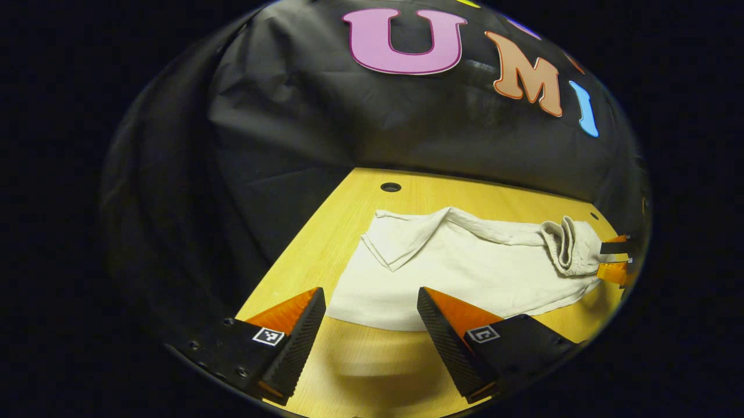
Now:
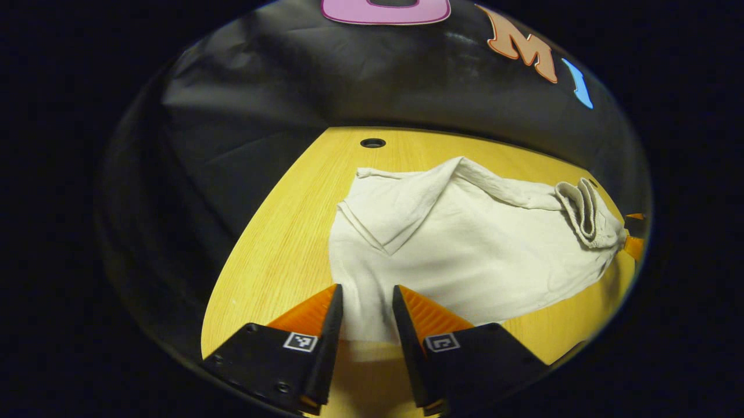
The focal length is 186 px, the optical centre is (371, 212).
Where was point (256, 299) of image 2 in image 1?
[295, 293]
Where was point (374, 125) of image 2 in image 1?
[394, 168]
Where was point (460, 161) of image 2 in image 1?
[449, 210]
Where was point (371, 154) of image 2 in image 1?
[388, 197]
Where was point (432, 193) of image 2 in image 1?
[425, 232]
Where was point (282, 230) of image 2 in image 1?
[318, 249]
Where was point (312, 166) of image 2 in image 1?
[341, 202]
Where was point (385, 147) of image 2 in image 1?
[400, 191]
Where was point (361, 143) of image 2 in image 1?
[382, 186]
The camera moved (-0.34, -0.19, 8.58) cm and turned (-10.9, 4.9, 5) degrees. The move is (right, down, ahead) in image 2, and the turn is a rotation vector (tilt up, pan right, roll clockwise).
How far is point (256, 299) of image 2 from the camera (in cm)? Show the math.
In image 1: (295, 293)
Lens distortion: too large to triangulate
Depth by eye ≈ 12.3 cm
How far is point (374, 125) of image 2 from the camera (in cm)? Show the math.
In image 1: (394, 168)
Lens distortion: too large to triangulate
Depth by eye ≈ 41.4 cm
